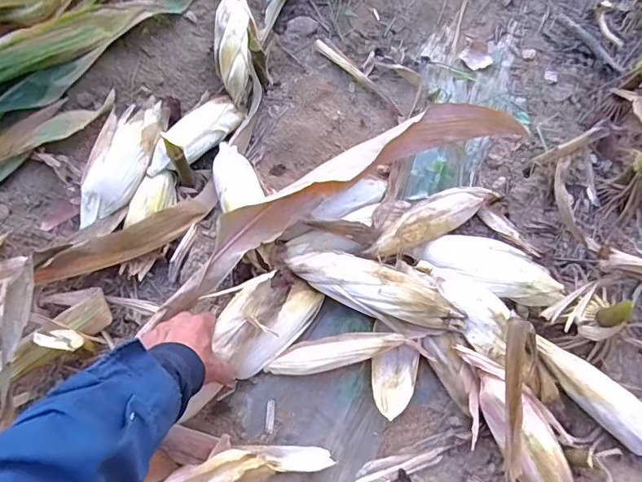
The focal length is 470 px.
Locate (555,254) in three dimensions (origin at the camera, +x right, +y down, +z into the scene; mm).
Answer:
(387, 22, 772)

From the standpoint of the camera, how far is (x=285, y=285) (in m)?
0.62

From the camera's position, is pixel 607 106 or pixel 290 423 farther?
pixel 607 106

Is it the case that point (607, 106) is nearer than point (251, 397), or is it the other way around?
point (251, 397)

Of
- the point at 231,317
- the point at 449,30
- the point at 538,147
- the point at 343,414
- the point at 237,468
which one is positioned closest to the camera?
the point at 237,468

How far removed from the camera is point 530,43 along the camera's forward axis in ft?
3.11

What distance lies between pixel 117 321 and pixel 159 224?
16.1 cm

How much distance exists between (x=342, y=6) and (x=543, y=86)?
1.374 ft

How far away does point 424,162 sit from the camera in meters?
0.82

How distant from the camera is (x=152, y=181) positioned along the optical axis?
757mm

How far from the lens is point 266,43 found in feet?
3.03

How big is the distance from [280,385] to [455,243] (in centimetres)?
34.3

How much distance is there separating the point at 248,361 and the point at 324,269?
0.17 meters

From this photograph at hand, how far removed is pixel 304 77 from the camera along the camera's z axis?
0.88 m

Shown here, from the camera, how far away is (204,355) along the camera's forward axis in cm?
53.7

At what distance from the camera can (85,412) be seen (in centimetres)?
35.2

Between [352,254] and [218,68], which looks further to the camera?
[218,68]

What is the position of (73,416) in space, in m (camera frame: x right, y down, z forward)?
(-0.180, 0.128, 0.340)

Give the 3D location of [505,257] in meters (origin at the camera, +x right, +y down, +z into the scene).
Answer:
(0.281, 0.025, 0.710)

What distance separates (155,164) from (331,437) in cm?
50.7

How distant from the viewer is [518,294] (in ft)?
2.28

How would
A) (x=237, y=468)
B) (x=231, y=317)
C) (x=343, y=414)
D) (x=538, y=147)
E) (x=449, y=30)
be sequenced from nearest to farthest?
(x=237, y=468)
(x=231, y=317)
(x=343, y=414)
(x=538, y=147)
(x=449, y=30)

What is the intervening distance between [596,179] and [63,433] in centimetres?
86.6
